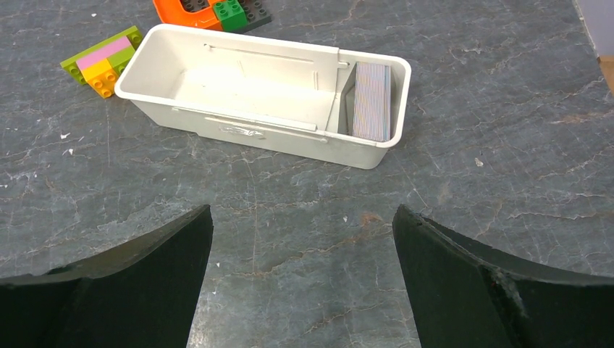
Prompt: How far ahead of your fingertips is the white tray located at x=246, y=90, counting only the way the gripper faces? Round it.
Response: Depth-wise, along the approach, the white tray located at x=246, y=90 lies in front of the fingers by 22 centimeters.

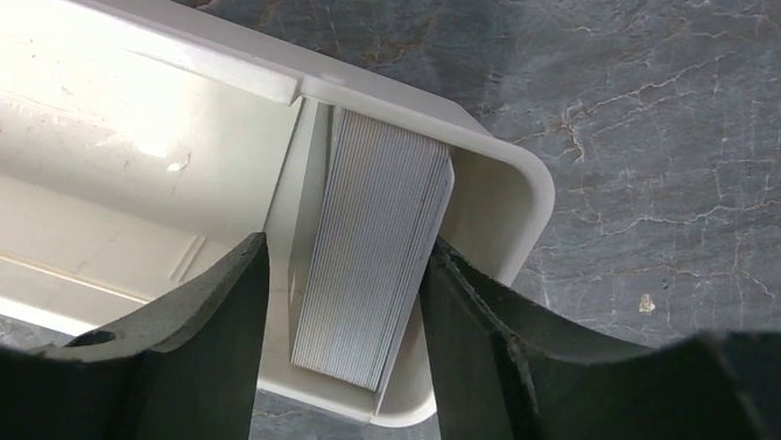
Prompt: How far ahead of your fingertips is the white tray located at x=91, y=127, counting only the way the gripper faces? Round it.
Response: Depth-wise, along the approach, the white tray located at x=91, y=127 lies in front of the fingers by 5 centimeters.

